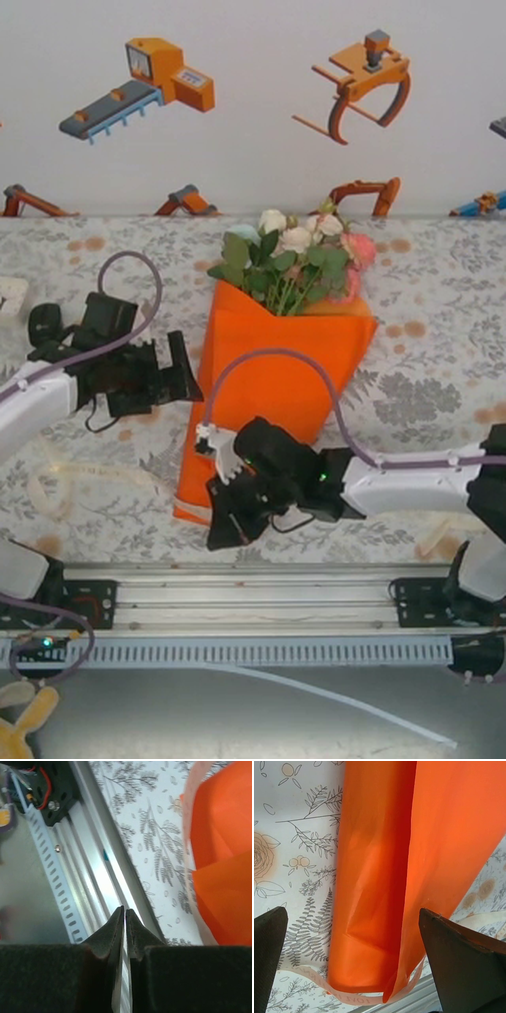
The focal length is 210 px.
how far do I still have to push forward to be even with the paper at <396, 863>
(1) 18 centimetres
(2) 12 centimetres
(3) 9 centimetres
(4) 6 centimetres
4

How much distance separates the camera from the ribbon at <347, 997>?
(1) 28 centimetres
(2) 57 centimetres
1

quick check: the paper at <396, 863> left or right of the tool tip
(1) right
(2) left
1

